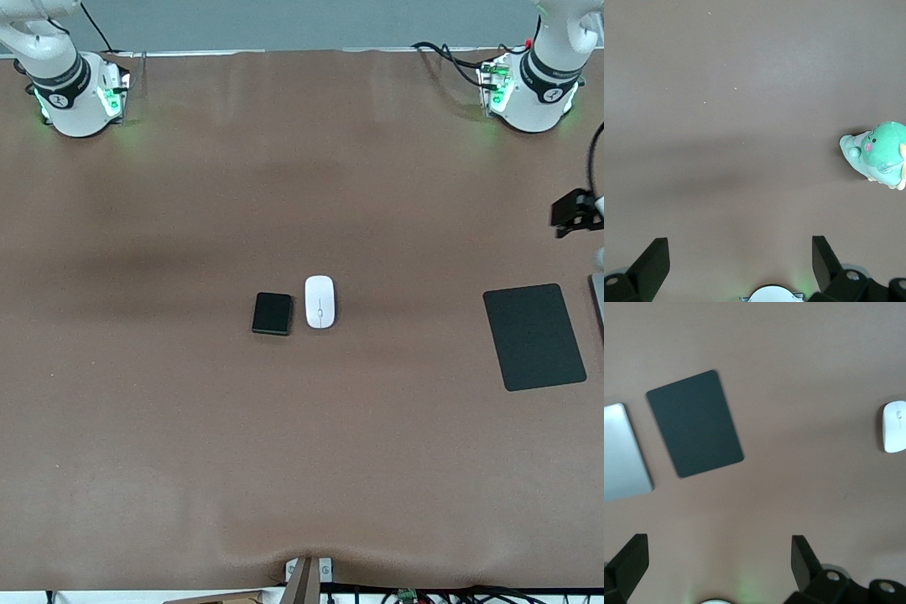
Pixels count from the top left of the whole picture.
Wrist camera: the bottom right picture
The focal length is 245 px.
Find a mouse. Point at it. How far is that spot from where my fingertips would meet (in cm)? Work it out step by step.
Where the fingertips would meet: at (719, 547), depth ~ 16.4 cm
Mouse: at (898, 425), depth ~ 51.1 cm
Ahead = object depth - fingertip depth = 51.1 - 16.4 = 34.7 cm
Right of the fingertips ~ 35.5 cm
Down from the fingertips ~ -12.6 cm
Straight-line distance = sqrt(ahead**2 + right**2 + down**2) = sqrt(34.7**2 + 35.5**2 + (-12.6)**2) = 51.2 cm
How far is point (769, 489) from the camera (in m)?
0.583
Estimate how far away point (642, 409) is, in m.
0.527
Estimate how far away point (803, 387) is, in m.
0.512
